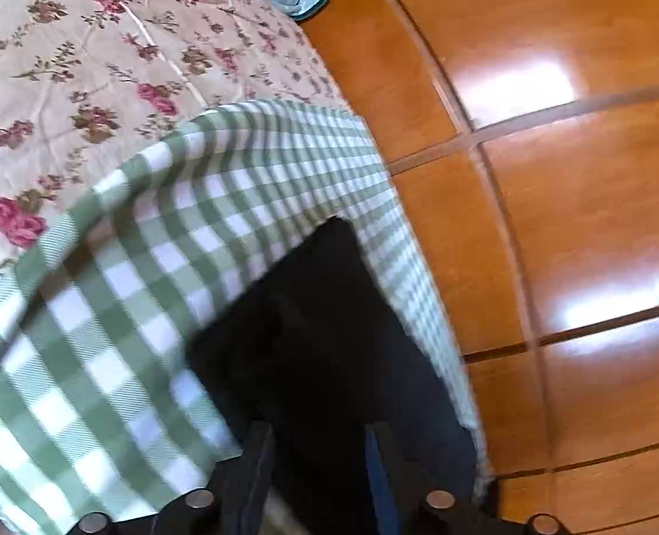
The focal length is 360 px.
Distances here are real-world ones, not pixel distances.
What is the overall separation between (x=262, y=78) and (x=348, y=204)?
0.165 m

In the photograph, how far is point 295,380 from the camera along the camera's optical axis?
19.4 cm

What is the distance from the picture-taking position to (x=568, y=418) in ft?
2.042

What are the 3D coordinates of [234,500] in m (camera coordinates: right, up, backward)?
(-0.022, -0.053, -0.068)

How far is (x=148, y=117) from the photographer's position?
184 mm

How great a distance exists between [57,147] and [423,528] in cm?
20.3

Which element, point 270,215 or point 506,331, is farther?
point 506,331

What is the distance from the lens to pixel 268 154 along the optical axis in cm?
27.5

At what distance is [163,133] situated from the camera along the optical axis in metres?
0.191

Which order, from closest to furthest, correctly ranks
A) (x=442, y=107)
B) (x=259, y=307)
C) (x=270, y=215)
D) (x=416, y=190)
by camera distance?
(x=259, y=307) → (x=270, y=215) → (x=442, y=107) → (x=416, y=190)

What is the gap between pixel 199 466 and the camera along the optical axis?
0.140 meters

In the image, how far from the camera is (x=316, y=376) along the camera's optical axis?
208mm

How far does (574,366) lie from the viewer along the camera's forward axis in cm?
58.7

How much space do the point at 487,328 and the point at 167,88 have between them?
2.091 feet

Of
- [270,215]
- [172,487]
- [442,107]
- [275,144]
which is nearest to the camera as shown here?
[172,487]

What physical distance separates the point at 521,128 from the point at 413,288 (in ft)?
1.070

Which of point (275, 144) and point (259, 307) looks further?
point (275, 144)

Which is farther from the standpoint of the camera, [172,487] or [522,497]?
[522,497]

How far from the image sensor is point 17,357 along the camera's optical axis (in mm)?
93

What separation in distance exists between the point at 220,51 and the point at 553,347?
709mm

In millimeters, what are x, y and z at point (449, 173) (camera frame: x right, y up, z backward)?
(199, 163, -569)

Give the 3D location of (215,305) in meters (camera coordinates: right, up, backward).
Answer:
(-0.059, -0.019, -0.181)

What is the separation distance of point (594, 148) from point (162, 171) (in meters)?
0.613
